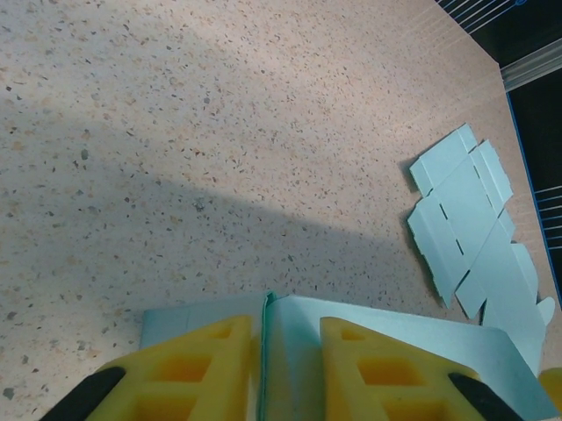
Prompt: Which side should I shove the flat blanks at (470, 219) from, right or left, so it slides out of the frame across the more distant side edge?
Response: right

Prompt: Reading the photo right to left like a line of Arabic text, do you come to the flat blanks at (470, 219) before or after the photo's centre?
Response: before

